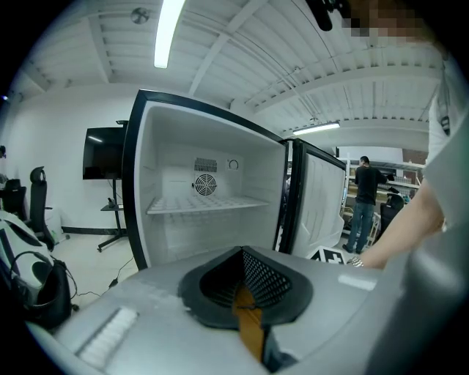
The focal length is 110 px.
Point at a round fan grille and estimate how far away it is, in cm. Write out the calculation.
Position in the image: (206, 184)
Edge pixels: (194, 184), (215, 184)
Size in pixels = 215 − 194 = 21 px
Real size ≈ 8.1 cm
Depth = focal length × real size / size in pixels = 110 × 8.1 / 21 = 42.4 cm
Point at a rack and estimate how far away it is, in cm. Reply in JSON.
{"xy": [160, 206], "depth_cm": 22.9}
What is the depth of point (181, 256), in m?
0.330
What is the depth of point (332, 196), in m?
0.428
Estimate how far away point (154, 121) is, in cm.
17.3
